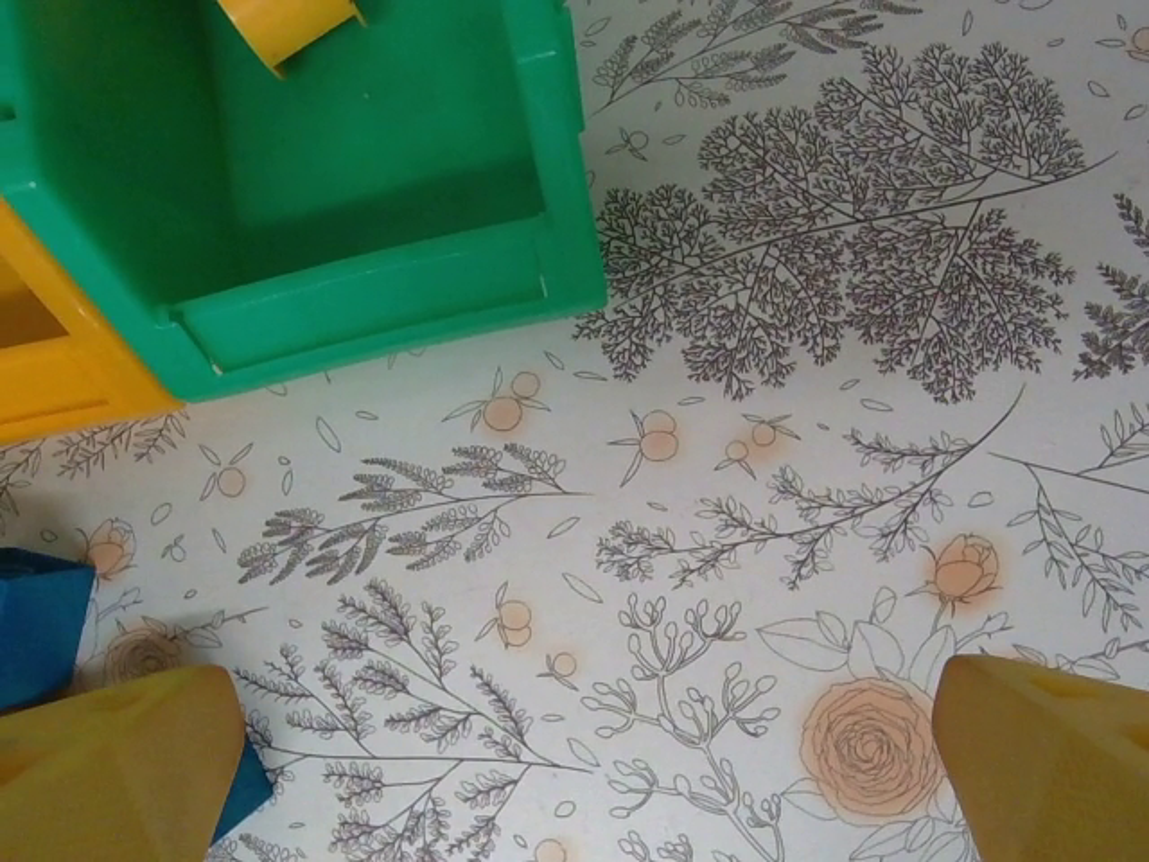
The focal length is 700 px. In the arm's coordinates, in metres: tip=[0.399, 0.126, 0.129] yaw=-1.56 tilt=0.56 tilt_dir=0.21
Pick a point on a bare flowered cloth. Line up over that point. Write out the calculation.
Bare flowered cloth: pixel (808, 360)
Spot straight below the gripper: (632, 595)
Gap right in the image ~ 0.053 m
Gap up in the image ~ 0.067 m
Image right, in the arm's axes = (cos(yaw), sin(yaw)) = (cos(-1.56), sin(-1.56)) = (0.011, -1.000)
Image up, in the arm's axes = (-sin(yaw), cos(yaw)) = (1.000, 0.011)
Move = gap right * image right + gap up * image up = 0.053 * (0.011, -1.000) + 0.067 * (1.000, 0.011) = (0.068, -0.052) m
Goal = tip + move = (0.399, 0.126) + (0.068, -0.052) = (0.467, 0.074) m
Length of the move = sqrt(0.068**2 + (-0.052)**2) = 0.086 m
Lined up already (within 0.02 m)? 0.086 >= 0.02, so no
